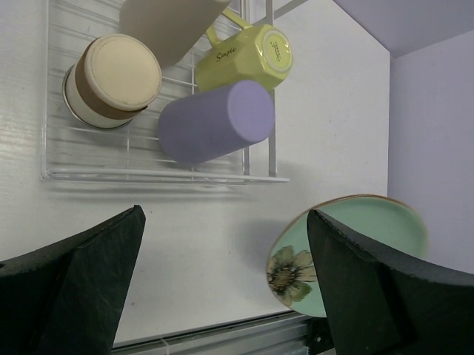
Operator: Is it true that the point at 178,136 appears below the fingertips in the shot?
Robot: no
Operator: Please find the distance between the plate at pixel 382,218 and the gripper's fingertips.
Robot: 25.1 centimeters
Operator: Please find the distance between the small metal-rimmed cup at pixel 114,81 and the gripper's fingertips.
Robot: 16.5 centimeters
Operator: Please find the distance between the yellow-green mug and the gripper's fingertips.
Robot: 22.2 centimeters
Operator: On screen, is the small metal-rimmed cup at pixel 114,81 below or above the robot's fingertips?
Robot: above
